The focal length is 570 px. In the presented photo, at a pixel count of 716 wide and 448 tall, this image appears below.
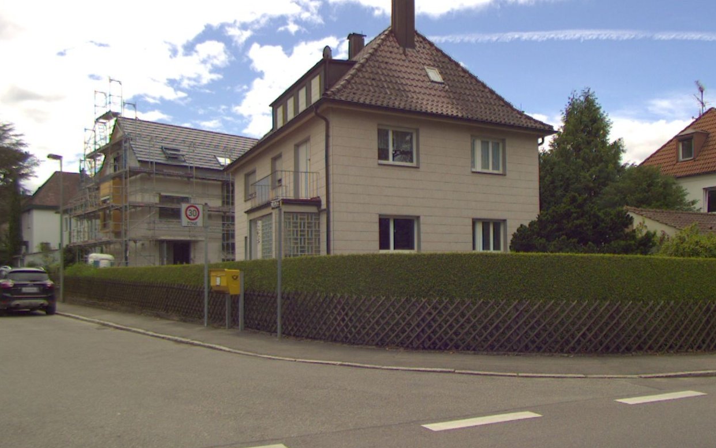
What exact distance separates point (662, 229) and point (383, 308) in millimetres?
13196

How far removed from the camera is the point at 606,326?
10163 mm

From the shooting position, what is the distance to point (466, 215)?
1991 centimetres

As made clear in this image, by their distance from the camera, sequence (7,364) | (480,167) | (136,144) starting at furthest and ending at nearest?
(136,144) > (480,167) > (7,364)

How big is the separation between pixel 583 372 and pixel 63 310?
1851 centimetres

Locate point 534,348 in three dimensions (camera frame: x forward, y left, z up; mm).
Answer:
(10449, -3323, -2237)

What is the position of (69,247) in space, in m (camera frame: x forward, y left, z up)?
(44.25, 22.16, -1.75)

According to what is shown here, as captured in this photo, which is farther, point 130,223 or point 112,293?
point 130,223

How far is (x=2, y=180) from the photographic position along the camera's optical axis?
206 ft

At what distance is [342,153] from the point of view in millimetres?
17925

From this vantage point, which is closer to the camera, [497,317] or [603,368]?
[603,368]

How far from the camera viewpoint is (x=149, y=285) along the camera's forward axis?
18483mm

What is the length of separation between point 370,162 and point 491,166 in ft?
17.1

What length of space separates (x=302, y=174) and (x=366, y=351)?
1059cm

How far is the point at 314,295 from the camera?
11885mm

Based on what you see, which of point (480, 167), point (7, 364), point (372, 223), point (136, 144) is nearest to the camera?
point (7, 364)

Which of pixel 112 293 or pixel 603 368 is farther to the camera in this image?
pixel 112 293

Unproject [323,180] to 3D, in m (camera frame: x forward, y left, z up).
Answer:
(17.86, 1.08, 1.29)

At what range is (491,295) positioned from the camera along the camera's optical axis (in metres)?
10.6

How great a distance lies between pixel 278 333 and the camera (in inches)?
488

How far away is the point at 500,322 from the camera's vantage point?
409 inches

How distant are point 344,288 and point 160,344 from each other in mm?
4088

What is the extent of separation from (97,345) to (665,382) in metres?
10.5
